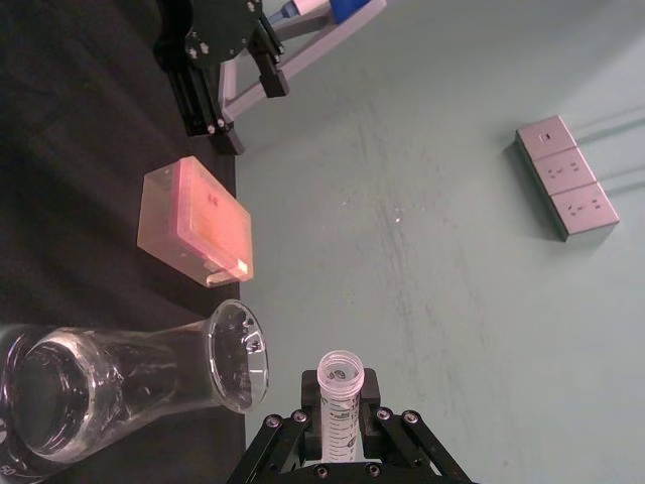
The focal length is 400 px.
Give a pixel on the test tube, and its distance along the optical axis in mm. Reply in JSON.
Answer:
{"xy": [339, 389], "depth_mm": 141}

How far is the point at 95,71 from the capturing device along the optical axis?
34.2cm

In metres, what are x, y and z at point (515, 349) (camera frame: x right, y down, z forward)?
(0.329, 0.181, 0.667)

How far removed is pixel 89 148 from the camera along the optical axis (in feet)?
1.030

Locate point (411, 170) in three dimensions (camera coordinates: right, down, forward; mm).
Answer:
(198, -156, 865)

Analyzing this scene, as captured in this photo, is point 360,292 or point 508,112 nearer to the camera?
point 360,292

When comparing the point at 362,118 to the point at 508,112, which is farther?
the point at 362,118

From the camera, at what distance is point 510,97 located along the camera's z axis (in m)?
0.861

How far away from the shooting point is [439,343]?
713mm

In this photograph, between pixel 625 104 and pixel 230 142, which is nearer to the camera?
pixel 230 142

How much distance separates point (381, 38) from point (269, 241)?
0.620 metres

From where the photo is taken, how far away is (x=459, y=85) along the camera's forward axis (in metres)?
0.914

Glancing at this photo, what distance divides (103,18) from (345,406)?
413 millimetres

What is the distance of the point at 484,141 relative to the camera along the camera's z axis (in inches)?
33.00

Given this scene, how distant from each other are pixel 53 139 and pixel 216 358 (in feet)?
0.798

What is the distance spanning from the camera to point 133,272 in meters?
0.328

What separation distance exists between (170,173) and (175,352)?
0.798 feet

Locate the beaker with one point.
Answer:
(121, 378)

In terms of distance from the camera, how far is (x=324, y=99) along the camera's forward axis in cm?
102.2
